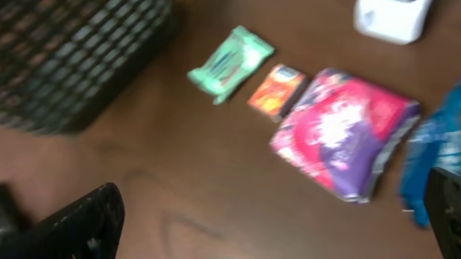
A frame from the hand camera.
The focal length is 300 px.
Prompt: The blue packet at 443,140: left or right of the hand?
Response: right

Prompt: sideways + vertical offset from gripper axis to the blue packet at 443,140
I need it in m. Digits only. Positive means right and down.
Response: 0.196, 0.115

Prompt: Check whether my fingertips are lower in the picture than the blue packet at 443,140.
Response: yes

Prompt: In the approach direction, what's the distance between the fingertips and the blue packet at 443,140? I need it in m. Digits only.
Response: 0.207

